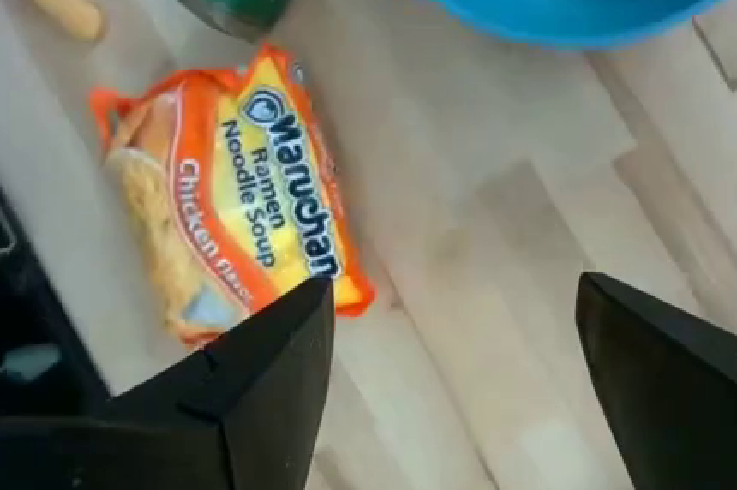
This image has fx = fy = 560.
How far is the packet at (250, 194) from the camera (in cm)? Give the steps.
Actual size ≈ 9.8 cm
Opposite edges: (137, 231), (333, 168)
Size in pixels = √((333 − 137)² + (231 − 168)²) = 206 px
Distance from the camera = focal length × actual size / size in pixels = 560 × 9.8 / 206 = 26.6 cm
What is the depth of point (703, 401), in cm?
6.9
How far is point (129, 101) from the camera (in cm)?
26.8
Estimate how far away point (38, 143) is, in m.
0.322
